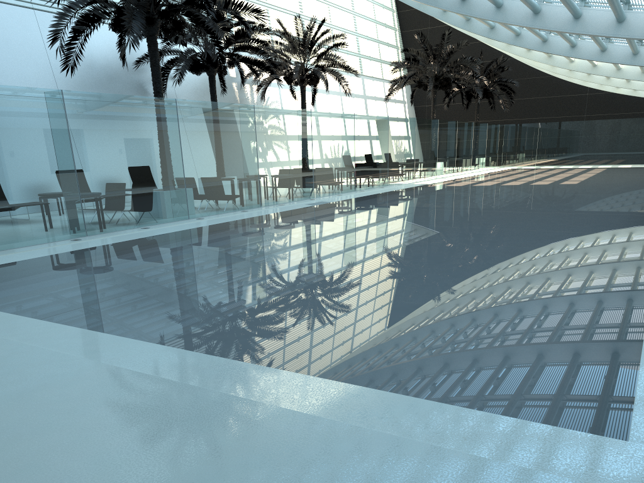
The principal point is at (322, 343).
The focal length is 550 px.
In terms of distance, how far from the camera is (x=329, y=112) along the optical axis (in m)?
17.7

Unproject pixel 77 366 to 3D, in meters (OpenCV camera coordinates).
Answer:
(-1.82, 0.17, 4.09)

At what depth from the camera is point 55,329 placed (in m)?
5.12

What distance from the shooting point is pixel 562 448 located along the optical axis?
284cm

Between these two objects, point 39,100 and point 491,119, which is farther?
point 491,119

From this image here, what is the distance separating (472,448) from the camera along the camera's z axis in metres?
2.86

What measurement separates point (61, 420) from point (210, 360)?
123 centimetres

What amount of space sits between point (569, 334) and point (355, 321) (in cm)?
183

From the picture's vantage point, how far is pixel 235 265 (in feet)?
25.7

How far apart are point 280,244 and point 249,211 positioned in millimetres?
5449

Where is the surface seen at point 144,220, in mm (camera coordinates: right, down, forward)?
(-3876, -2686, 11963)

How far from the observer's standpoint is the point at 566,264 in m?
7.17

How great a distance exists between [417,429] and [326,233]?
7.87 meters

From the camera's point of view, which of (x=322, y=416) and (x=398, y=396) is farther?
(x=398, y=396)

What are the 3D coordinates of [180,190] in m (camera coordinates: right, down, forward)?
(-3.28, -3.56, 12.74)

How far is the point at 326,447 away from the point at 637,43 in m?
20.3

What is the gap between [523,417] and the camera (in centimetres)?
321

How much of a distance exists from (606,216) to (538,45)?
1051cm

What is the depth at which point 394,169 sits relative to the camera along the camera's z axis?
22477mm

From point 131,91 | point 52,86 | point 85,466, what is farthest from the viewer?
point 131,91

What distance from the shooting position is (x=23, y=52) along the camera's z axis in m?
16.0

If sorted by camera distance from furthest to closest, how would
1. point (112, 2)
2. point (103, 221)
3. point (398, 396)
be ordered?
point (112, 2) → point (103, 221) → point (398, 396)

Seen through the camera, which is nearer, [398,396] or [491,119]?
[398,396]
